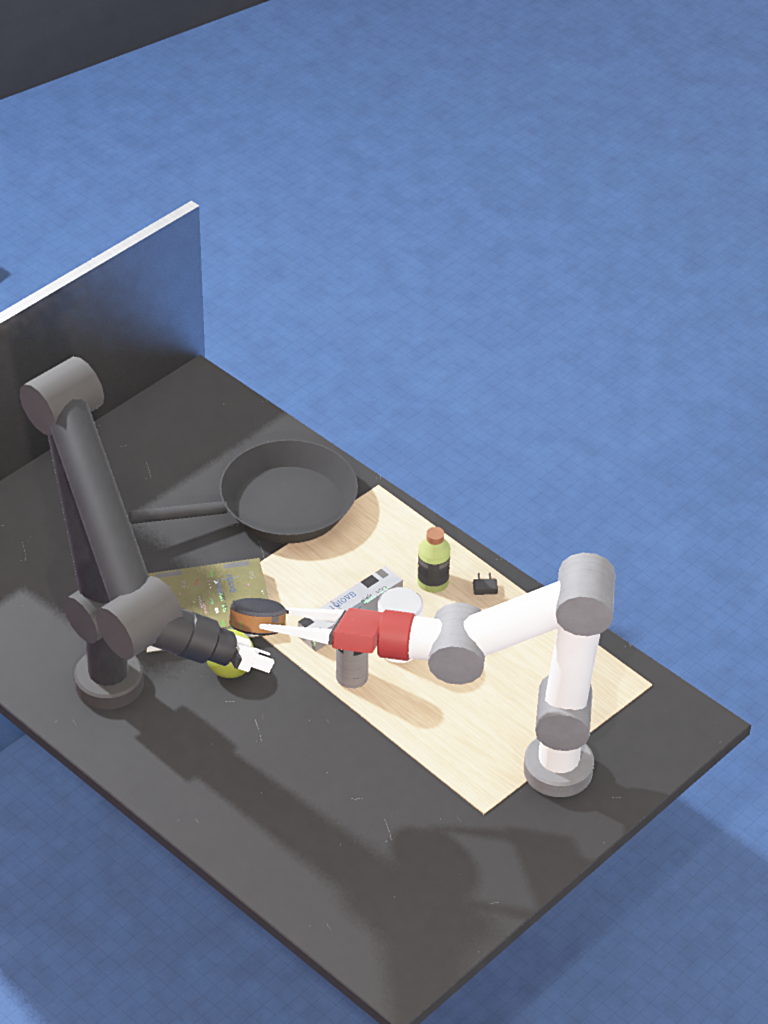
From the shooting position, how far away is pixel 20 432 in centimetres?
444.6

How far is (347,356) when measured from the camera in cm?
575.7

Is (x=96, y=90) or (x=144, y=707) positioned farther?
(x=96, y=90)

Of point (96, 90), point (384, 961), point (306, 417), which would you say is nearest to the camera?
point (384, 961)

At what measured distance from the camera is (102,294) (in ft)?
14.50

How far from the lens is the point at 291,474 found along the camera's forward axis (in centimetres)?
448.9

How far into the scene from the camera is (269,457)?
4.49 metres

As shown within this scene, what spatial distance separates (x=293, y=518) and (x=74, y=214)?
1.94m

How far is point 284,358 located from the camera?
18.857ft

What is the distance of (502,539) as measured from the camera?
5.34 m

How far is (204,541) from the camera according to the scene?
4.37 m

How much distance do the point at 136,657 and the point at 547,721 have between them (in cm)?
70.9

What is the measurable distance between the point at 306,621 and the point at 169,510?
335 mm

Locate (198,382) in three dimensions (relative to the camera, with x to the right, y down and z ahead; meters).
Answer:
(-0.341, -0.238, 4.670)

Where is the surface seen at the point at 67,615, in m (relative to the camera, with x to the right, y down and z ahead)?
(-0.499, 0.163, 4.007)

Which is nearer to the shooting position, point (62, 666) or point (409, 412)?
point (62, 666)

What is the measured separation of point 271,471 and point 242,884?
2.970ft
